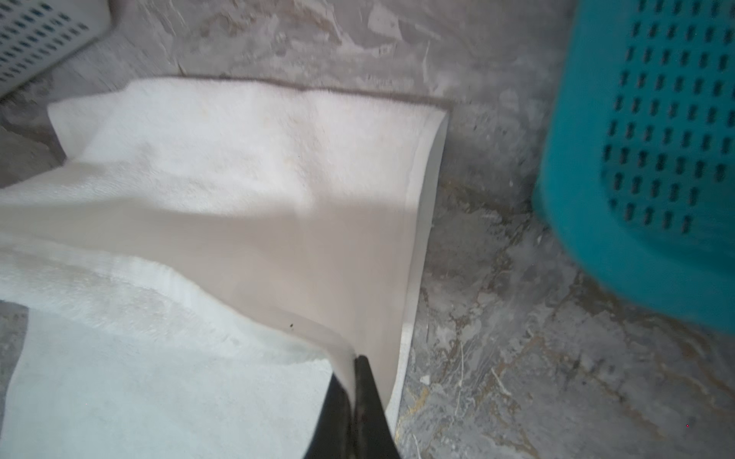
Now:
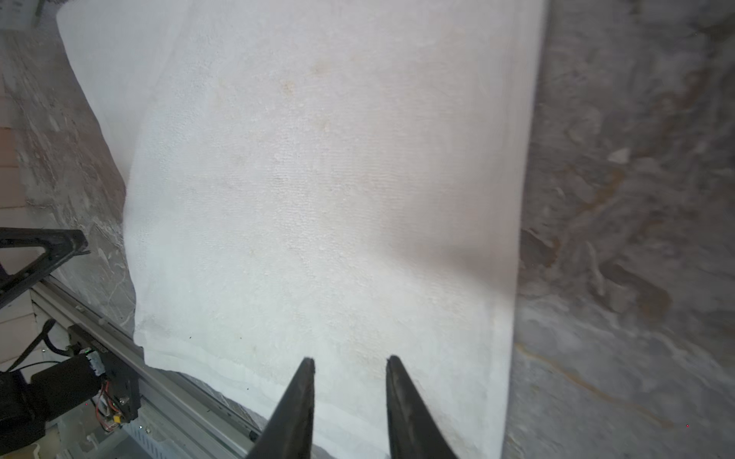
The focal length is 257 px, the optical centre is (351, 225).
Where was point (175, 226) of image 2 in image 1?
[73, 369]
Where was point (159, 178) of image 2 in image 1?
[69, 316]
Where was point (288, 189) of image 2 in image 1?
[207, 356]
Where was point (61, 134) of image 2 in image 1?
out of view
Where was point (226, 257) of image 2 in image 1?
[128, 411]
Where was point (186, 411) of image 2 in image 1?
out of view
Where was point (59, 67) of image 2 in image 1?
out of view
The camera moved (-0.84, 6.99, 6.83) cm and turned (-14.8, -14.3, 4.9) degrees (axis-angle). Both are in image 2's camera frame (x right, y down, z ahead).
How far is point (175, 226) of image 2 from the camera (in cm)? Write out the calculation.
Match in image 1: (73, 369)
Lens distortion: small, but non-square pixels can throw off triangulation
Depth by eye ≈ 24.5 cm
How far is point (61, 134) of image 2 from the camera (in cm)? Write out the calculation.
Match in image 1: out of view, so can't triangulate
Depth by eye ≈ 33.8 cm
